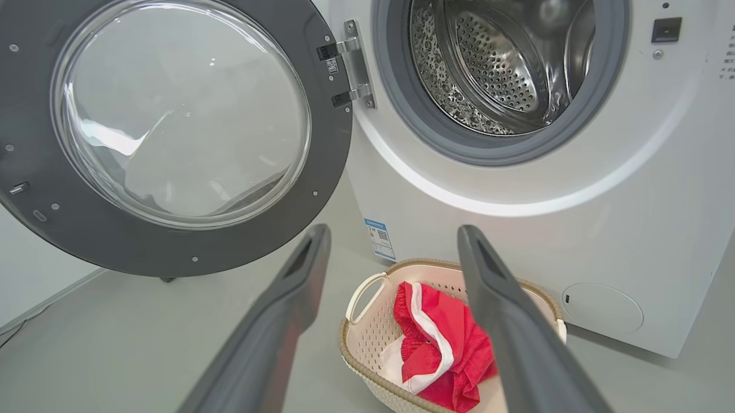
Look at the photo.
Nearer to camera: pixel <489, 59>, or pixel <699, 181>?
It looks like pixel <699, 181> is nearer.

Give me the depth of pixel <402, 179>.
Maybe 55.8 centimeters.

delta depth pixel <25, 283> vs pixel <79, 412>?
Around 23.3 centimeters deeper.

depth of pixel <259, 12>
It's roughly 40.1 centimeters from the lens.

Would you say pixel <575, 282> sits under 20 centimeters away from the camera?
no

